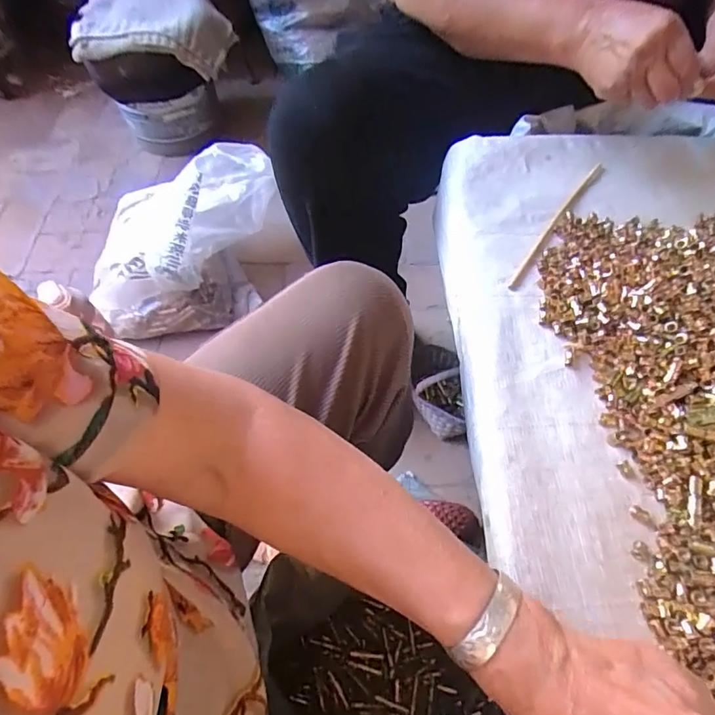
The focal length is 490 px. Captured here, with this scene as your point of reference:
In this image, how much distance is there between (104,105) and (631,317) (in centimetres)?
132.7

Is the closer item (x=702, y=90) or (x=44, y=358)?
(x=44, y=358)

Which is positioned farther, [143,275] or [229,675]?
[143,275]

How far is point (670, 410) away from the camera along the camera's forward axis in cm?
38.8

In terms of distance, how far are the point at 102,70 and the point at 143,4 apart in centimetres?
15.0

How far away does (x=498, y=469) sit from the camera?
374 millimetres

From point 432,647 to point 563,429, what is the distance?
351mm

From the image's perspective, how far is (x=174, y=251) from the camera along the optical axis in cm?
79.8

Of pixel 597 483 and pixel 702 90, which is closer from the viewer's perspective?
pixel 597 483

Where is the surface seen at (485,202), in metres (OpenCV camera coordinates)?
(0.134, -0.162, 0.511)

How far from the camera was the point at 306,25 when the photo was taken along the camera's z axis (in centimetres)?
111.3

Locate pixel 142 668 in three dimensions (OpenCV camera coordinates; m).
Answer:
(-0.091, 0.132, 0.207)

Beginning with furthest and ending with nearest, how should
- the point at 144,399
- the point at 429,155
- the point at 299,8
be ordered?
the point at 299,8, the point at 429,155, the point at 144,399

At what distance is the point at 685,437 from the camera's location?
37.5cm

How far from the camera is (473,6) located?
0.51 metres

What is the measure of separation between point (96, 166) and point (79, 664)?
4.102ft

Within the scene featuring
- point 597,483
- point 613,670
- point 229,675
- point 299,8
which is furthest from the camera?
point 299,8

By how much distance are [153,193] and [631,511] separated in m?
0.97

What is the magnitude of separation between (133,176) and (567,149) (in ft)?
3.60

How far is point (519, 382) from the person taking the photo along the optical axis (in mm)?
410

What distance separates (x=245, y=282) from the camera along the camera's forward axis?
1014 millimetres

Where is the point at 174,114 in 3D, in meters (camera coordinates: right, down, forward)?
(-0.401, -0.532, 1.068)

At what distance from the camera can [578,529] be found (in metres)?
0.36
